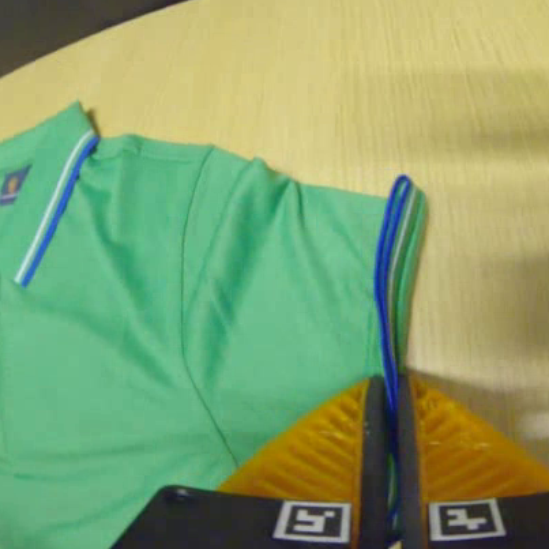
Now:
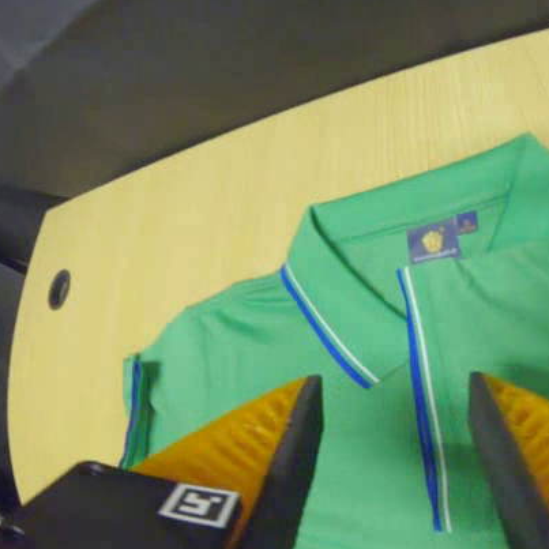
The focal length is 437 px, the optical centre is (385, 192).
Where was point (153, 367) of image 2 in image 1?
out of view
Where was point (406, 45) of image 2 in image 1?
[58, 24]
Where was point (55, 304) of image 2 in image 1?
out of view
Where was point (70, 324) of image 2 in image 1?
out of view
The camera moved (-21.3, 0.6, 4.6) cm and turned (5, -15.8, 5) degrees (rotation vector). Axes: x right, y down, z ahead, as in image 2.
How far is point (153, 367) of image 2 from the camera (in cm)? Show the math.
In image 1: out of view, so can't triangulate
Depth ≈ 26.1 cm
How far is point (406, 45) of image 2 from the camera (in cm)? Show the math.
In image 1: (58, 24)
Lens distortion: too large to triangulate
Depth ≈ 28.8 cm
